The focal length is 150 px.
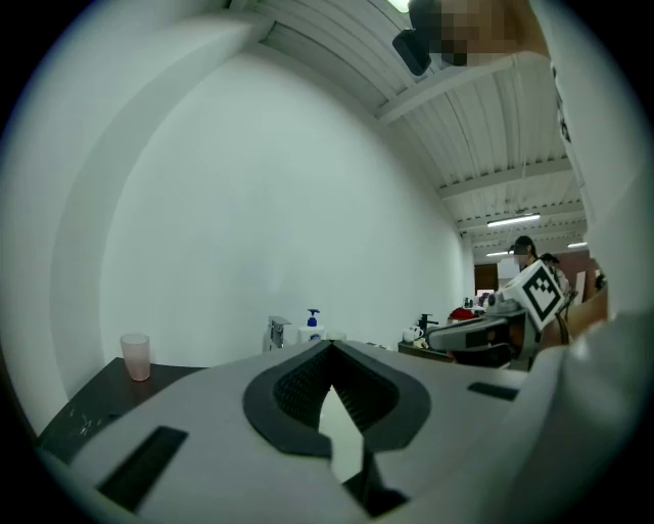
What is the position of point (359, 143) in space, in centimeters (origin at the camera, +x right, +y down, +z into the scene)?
(21.6, -84.1, 91.6)

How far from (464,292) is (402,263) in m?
3.568

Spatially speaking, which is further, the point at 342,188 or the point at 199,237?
the point at 342,188

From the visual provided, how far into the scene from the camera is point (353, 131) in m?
0.892

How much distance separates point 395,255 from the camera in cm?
103.3

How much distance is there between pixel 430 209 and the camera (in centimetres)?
172.2

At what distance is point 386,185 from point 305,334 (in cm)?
114.1

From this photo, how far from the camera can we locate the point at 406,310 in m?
1.073

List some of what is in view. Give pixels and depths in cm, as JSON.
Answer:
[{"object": "faucet", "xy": [277, 331], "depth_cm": 41.7}]

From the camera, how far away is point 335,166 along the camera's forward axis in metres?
0.753

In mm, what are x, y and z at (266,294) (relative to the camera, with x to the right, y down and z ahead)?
(-211, 106, 493)

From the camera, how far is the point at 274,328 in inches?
16.43

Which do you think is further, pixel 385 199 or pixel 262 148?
pixel 385 199

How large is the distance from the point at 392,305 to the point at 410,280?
0.323 metres

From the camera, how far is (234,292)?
0.430 meters

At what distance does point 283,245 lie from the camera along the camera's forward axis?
21.58 inches

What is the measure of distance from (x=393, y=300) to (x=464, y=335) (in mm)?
880

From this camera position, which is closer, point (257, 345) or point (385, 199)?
point (257, 345)
